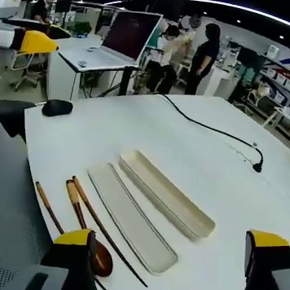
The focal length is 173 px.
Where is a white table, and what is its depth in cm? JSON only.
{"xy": [239, 210], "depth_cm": 37.9}
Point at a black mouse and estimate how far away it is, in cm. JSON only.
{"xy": [58, 108], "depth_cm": 42.4}
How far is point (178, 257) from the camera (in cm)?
25.2
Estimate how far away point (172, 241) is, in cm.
27.3
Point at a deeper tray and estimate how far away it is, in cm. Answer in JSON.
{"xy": [166, 194], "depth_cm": 34.4}
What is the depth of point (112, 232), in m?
0.251
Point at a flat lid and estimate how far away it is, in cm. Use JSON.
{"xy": [129, 220], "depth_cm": 27.9}
